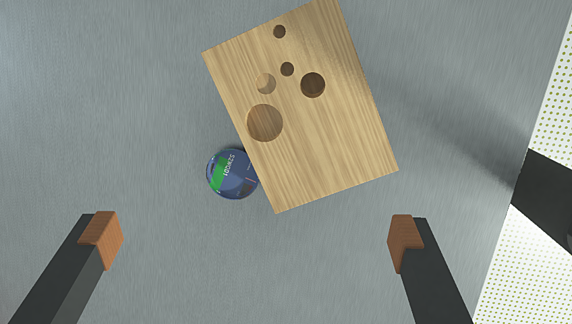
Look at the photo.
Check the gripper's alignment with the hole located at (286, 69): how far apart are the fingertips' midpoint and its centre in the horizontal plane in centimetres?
approximately 3.9 cm

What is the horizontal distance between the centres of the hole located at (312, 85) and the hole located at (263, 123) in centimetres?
approximately 6.7 cm

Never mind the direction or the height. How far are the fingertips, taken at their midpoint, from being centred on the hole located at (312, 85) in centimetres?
approximately 2.4 cm

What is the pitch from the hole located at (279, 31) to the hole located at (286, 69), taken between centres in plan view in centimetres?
approximately 3.8 cm

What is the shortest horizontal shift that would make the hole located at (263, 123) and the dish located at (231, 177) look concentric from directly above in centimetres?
approximately 8.6 cm

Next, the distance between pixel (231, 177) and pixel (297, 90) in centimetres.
approximately 15.0 cm

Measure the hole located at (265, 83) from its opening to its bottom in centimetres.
approximately 0.4 cm

